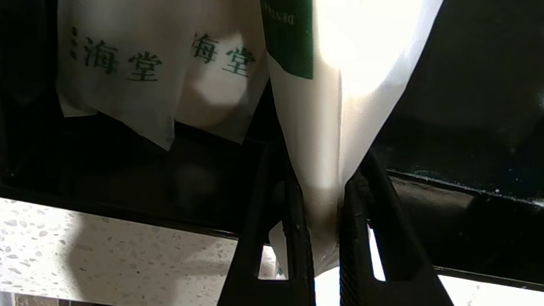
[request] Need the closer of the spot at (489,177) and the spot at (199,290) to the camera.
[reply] The spot at (489,177).
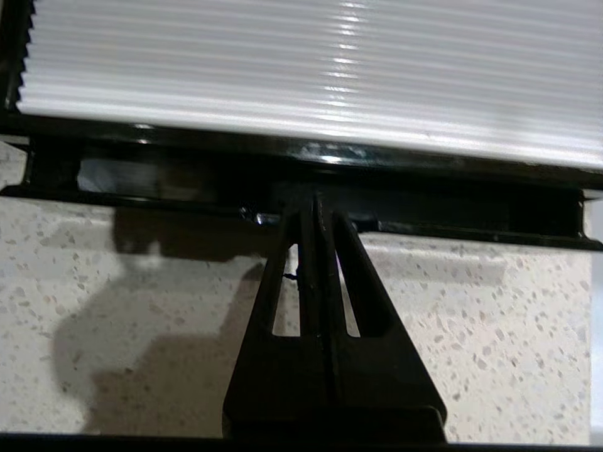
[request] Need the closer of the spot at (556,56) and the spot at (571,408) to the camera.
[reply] The spot at (556,56).
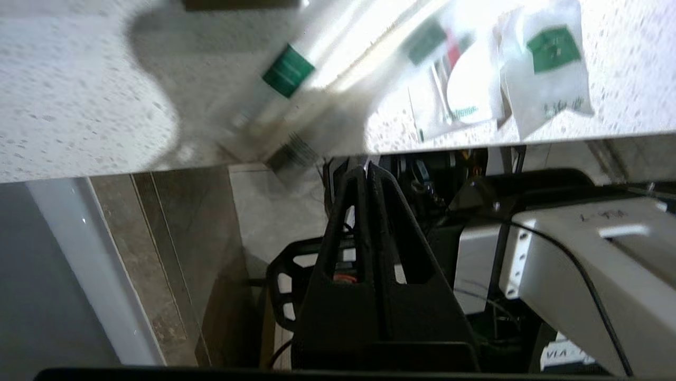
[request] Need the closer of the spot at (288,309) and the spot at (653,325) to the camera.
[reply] The spot at (653,325).
